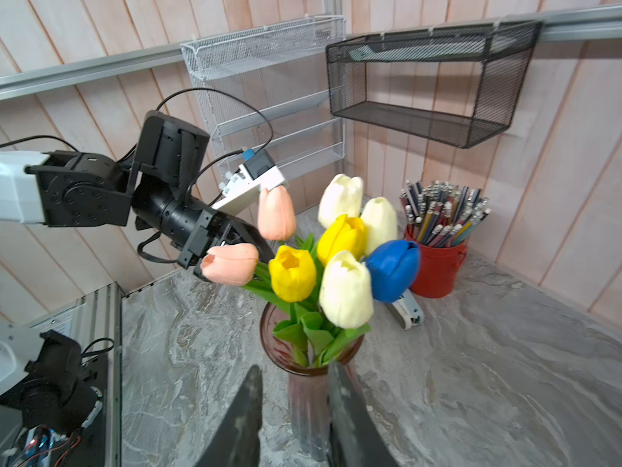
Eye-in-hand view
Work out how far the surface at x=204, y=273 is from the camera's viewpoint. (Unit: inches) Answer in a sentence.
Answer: From where the picture was taken, the surface at x=204, y=273 is about 8.0 inches away.
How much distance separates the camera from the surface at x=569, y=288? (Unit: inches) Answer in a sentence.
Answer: The surface at x=569, y=288 is at a depth of 19.0 inches.
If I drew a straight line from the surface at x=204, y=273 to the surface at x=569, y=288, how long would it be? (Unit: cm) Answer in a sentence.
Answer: The real-world distance between the surface at x=204, y=273 and the surface at x=569, y=288 is approximately 60.9 centimeters.
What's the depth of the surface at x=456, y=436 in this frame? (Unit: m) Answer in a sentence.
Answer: Measured from the camera, the surface at x=456, y=436 is 0.346 meters away.
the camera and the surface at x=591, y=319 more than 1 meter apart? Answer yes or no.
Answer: No.
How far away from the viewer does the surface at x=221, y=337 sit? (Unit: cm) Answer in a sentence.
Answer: The surface at x=221, y=337 is at a depth of 50.1 centimeters.
